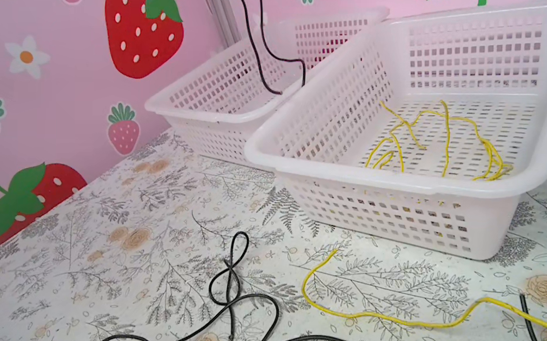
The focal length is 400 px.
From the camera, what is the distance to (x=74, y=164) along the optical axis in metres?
0.76

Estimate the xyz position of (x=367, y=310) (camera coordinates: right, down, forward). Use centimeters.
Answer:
(8.0, 11.1, 32.5)

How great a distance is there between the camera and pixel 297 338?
1.042 ft

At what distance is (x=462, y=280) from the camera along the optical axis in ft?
1.04

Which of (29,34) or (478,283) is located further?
(29,34)

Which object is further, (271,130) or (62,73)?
(62,73)

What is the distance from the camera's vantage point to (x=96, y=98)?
0.77m

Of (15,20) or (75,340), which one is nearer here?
(75,340)

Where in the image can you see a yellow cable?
(407, 323)

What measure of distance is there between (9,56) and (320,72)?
513mm

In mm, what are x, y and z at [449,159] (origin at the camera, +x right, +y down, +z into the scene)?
(201, -11, 438)

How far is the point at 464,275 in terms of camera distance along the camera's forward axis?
0.32 m

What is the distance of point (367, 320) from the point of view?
1.043ft

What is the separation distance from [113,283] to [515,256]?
1.378ft

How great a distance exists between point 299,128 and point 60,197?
1.730 feet

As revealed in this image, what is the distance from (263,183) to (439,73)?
0.941ft

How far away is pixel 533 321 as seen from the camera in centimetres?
27.0

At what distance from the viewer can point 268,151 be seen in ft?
1.33
